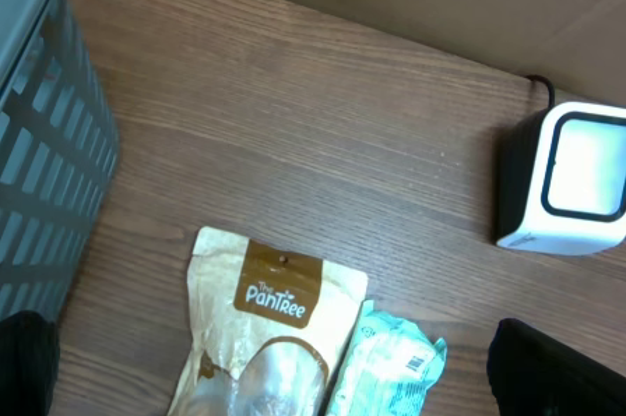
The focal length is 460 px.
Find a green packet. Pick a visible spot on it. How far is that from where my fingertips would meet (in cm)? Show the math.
Where the fingertips would meet: pixel (265, 339), depth ≈ 9.5 cm
Green packet: pixel (394, 363), depth ≈ 37.4 cm
Ahead = object depth − fingertip depth = 37.4 − 9.5 = 27.9 cm
Right of the fingertips ≈ 10.4 cm
Down from the fingertips ≈ 11.9 cm
Distance = √(ahead² + right² + down²) = √(27.9² + 10.4² + 11.9²) = 32.1 cm
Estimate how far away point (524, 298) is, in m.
0.414
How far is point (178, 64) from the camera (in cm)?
44.6
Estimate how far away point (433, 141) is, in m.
0.442
